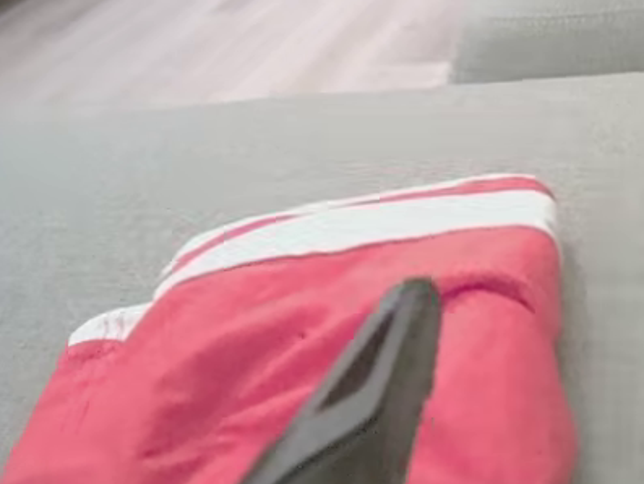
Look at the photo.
Question: Work out whether point (331, 20) or point (49, 257) is the more distant one. Answer in JSON.
Answer: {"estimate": "point (331, 20)"}

Question: What's the camera-distance offset of point (322, 156) beyond point (513, 307), in mm? Answer in JSON.
Answer: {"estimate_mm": 199}

Question: Distance of point (456, 384) from the lens, in mm? Answer in JSON.
Answer: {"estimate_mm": 208}

Question: Work out how far point (542, 343) is from the camera's viewpoint. Measure in mm. Answer in JSON.
Answer: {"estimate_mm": 220}

Question: dist point (456, 384) to point (513, 307), in mm? Answer in JSON.
Answer: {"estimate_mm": 32}

Question: Need depth of point (268, 377) from the camera. Measure in mm. Answer in JSON.
Answer: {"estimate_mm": 255}

